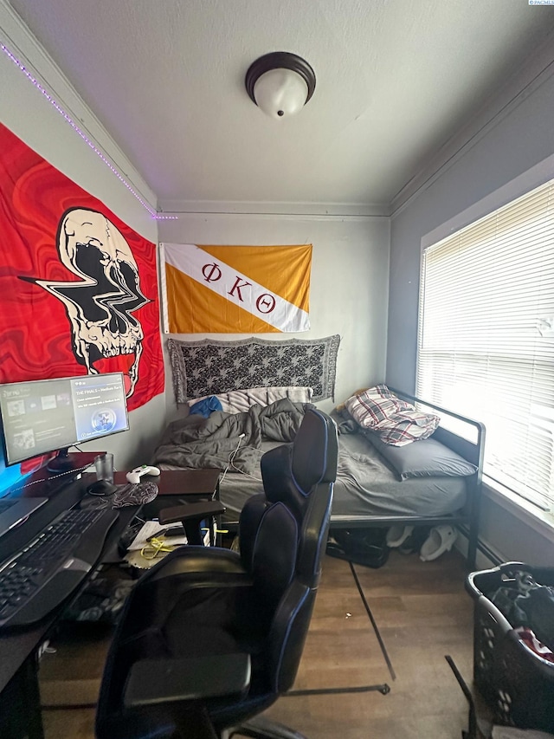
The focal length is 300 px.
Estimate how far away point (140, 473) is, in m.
1.530
